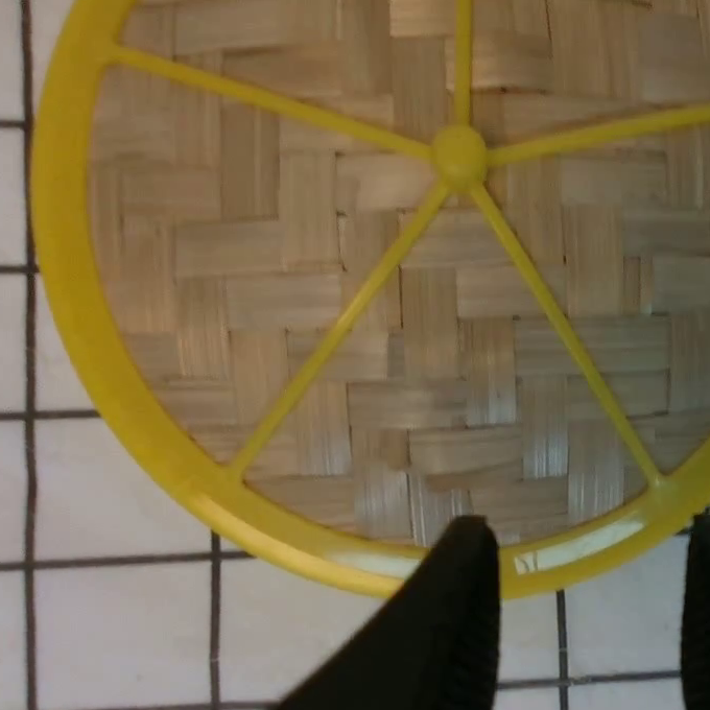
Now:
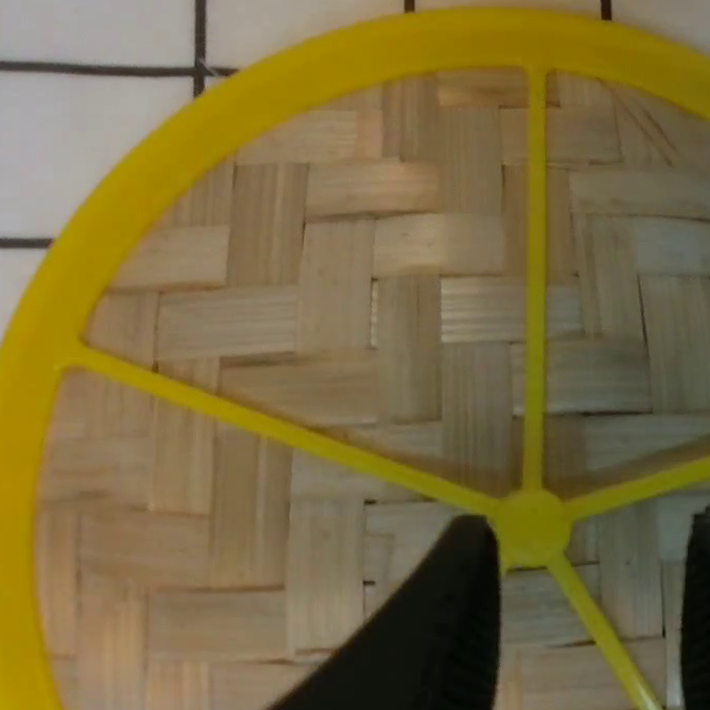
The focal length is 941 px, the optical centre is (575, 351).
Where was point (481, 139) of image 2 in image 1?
out of view
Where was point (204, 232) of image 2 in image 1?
out of view
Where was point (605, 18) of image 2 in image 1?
out of view
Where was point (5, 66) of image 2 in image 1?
out of view
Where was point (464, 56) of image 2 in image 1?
out of view
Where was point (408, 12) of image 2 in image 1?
out of view
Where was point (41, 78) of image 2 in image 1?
out of view
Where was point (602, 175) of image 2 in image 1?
out of view
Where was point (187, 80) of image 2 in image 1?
out of view
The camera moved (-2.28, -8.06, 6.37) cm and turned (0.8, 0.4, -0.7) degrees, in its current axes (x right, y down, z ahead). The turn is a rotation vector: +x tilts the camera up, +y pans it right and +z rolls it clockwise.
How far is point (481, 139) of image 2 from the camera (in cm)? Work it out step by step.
Same point in image 1: out of view, so can't triangulate
Depth ~ 20.8 cm
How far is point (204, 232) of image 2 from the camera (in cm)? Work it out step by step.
Same point in image 1: out of view, so can't triangulate
Depth ~ 19.8 cm
